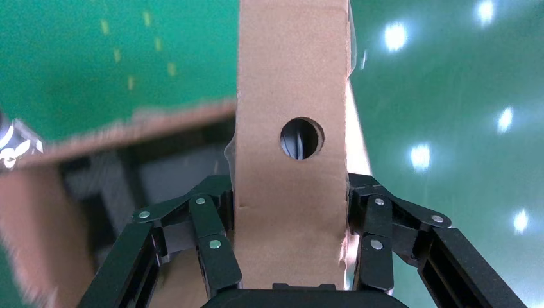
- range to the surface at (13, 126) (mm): 484
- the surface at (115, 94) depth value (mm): 529
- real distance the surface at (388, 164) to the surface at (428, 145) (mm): 106
